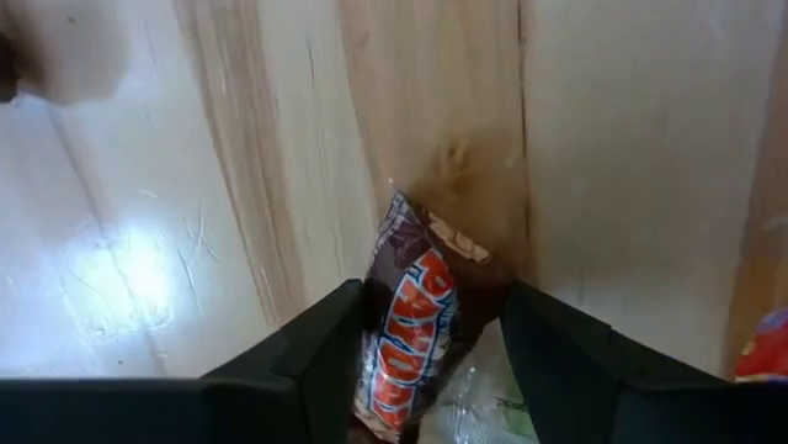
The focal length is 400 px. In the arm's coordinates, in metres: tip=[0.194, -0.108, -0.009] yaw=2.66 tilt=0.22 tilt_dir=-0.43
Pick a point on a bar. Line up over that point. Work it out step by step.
Bar: pixel (413, 332)
Going straight down, the gripper lands at: (434, 295)
Gap right in the picture: about -0.003 m
Gap up in the picture: about -0.003 m
Picture right, in the arm's axes = (cos(yaw), sin(yaw)) = (cos(2.66), sin(2.66)) = (-0.886, 0.463)
Picture up, in the arm's axes = (-sin(yaw), cos(yaw)) = (-0.463, -0.886)
Move = gap right * picture right + gap up * picture up = -0.003 * (-0.886, 0.463) + (-0.003) * (-0.463, -0.886) = (0.004, 0.001) m
Target = tip + move = (0.194, -0.108) + (0.004, 0.001) = (0.198, -0.107) m
Length of the move = sqrt(0.004^2 + 0.001^2) = 0.004 m
Lined up already (within 0.02 m)? 0.004 < 0.02, so yes
